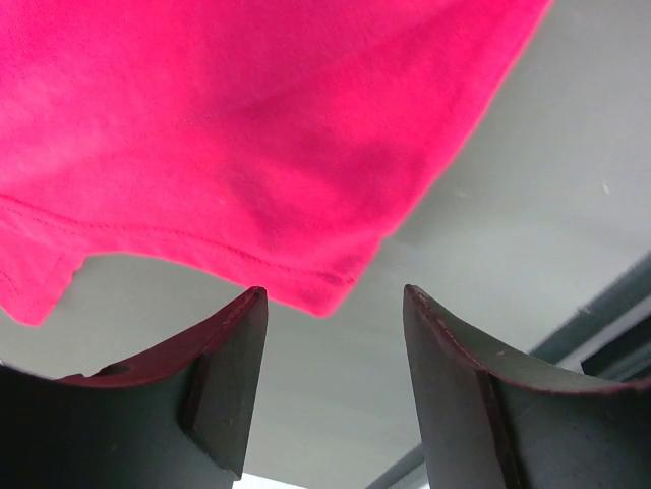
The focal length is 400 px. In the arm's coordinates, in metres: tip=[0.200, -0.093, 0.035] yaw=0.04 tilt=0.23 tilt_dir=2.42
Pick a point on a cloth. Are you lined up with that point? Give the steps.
Cloth: pixel (247, 142)
Where the gripper would land: (343, 255)
Error right in the image ≈ -0.034 m
Error up in the image ≈ 0.049 m
Image right, in the arm's axes = (cos(yaw), sin(yaw)) = (cos(0.04), sin(0.04)) = (0.999, 0.040)
Image up, in the arm's axes = (-sin(yaw), cos(yaw)) = (-0.040, 0.999)
Move = error right × image right + error up × image up = -0.034 × (0.999, 0.040) + 0.049 × (-0.040, 0.999) = (-0.036, 0.048) m
New position = tip + move = (0.200, -0.093) + (-0.036, 0.048) = (0.164, -0.045) m
Length of the move = √((-0.036)² + 0.048²) = 0.060 m
Lined up (within 0.02 m)? 0.060 ≥ 0.02, so no
